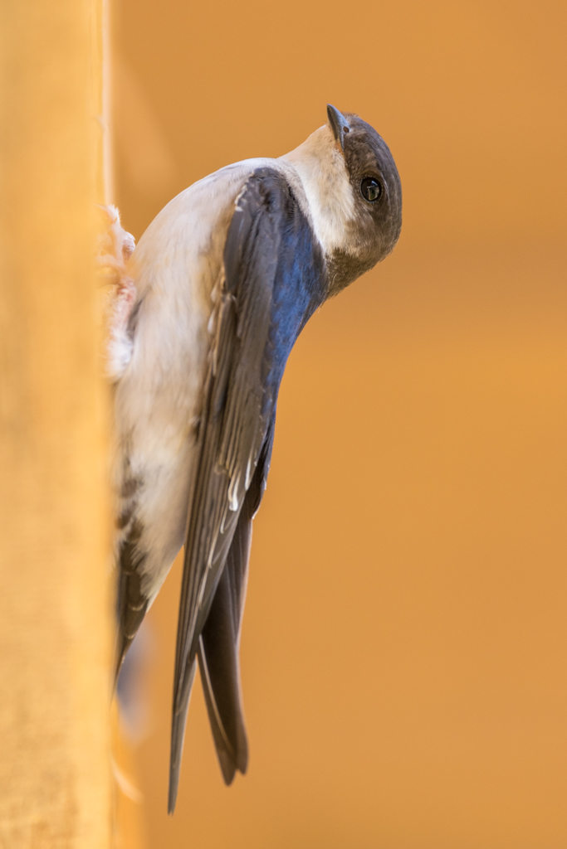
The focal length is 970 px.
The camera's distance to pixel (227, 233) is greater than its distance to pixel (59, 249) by 5.5 centimetres.
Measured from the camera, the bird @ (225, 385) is 15.8 centimetres away.
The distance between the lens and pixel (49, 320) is 10.6 centimetres.
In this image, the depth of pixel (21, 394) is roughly 10.6 centimetres.
